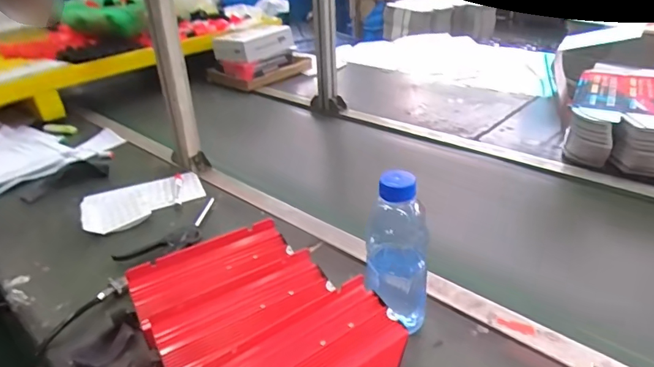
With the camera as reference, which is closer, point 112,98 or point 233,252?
point 233,252

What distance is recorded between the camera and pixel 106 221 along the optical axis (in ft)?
2.626

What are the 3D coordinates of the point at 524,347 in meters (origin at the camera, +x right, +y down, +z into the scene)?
(0.233, 0.194, 0.552)

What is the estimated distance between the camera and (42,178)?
953 mm

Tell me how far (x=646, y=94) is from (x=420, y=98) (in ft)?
1.710

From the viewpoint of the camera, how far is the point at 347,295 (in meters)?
0.435

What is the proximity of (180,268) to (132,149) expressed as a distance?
0.692 meters

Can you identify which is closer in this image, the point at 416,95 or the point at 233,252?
the point at 233,252

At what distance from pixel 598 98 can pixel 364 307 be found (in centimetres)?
74.5

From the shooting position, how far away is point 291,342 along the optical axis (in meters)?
0.402

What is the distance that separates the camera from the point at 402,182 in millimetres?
505

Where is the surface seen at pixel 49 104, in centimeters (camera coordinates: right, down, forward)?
(-70.3, -20.1, 118.5)

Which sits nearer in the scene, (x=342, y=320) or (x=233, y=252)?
(x=342, y=320)

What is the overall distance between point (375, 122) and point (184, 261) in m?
0.741

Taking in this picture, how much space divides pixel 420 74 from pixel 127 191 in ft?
3.150

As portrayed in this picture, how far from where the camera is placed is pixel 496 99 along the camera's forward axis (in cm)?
122.0

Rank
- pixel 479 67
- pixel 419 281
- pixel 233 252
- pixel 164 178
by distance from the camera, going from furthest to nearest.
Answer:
pixel 479 67 > pixel 164 178 > pixel 419 281 > pixel 233 252

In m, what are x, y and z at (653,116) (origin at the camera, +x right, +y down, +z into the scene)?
(0.569, -0.117, 0.815)

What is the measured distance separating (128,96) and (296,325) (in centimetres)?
105.8

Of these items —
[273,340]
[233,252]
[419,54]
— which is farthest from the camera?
[419,54]

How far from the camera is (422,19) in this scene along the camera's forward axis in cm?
226.2

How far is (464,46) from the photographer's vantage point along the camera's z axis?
1.699 metres

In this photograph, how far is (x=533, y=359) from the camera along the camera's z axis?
0.539 meters
